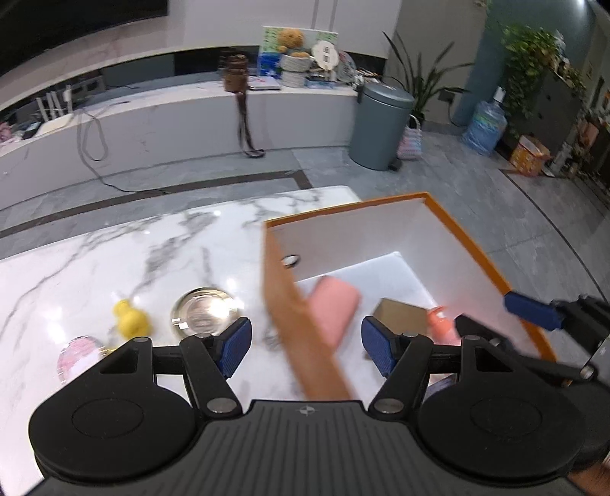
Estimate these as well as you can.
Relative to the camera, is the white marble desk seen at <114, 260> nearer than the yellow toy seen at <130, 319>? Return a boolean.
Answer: false
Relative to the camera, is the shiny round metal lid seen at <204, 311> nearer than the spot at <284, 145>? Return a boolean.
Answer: true
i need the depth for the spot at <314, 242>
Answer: around 29.4 centimeters
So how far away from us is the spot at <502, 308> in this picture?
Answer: around 24.8 centimeters
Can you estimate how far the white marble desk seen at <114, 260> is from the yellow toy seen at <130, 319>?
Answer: around 12.8 centimeters
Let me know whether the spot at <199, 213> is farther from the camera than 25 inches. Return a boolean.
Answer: false
